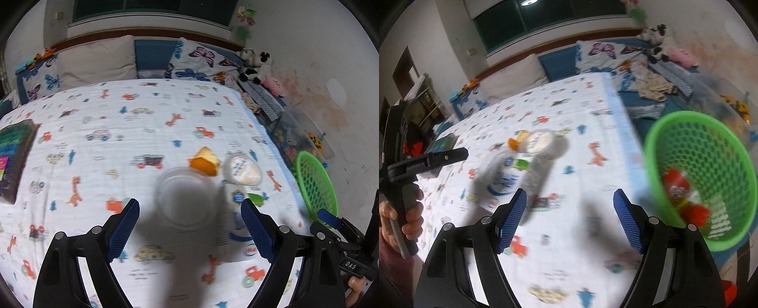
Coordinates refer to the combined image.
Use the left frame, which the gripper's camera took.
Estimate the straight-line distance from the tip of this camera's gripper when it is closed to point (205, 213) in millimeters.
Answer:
90

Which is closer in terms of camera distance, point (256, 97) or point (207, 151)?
point (207, 151)

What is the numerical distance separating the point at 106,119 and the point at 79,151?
0.314ft

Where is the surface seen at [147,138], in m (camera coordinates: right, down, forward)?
(-0.079, -0.044, 0.266)

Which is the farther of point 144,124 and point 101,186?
point 144,124

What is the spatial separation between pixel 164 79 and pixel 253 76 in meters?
0.972

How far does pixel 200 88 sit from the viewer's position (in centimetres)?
43.5

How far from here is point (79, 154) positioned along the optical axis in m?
0.211

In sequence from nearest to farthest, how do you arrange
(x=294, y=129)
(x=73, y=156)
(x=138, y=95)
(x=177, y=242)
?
1. (x=177, y=242)
2. (x=73, y=156)
3. (x=138, y=95)
4. (x=294, y=129)

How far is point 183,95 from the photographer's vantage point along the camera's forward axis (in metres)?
0.386

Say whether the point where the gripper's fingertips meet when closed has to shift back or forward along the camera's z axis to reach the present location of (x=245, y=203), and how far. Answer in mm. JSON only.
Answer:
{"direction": "back", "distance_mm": 25}

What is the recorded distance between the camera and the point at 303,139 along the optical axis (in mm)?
641

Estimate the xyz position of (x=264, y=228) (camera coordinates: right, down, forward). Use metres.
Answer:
(0.045, 0.040, 0.073)

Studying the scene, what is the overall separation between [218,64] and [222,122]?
0.924 m

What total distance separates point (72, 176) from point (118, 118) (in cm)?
15.7

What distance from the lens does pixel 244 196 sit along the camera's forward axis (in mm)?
188

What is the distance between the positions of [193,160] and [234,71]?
1160mm

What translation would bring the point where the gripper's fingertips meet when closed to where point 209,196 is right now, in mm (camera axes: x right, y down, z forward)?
(33, 22, 93)

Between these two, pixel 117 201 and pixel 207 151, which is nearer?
pixel 117 201

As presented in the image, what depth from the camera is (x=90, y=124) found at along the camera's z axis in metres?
0.254

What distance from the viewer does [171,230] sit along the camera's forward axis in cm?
18.2

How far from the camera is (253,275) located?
0.155 meters

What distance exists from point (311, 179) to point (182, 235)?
52.3cm

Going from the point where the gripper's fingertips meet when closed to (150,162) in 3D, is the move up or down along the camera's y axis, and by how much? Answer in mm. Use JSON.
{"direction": "up", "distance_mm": 32}

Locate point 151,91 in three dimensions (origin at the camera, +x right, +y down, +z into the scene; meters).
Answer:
(-0.107, -0.194, 0.367)

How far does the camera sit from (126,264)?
139mm

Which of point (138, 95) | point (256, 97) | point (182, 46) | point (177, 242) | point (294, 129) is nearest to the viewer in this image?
point (177, 242)
